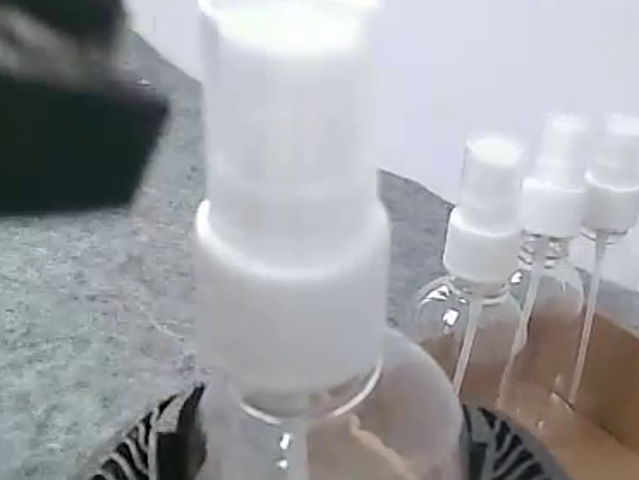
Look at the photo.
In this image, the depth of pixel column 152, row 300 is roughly 39.5 centimetres.
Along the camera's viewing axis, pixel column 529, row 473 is 10.4 centimetres out.
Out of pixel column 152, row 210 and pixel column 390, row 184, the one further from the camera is pixel column 390, row 184.
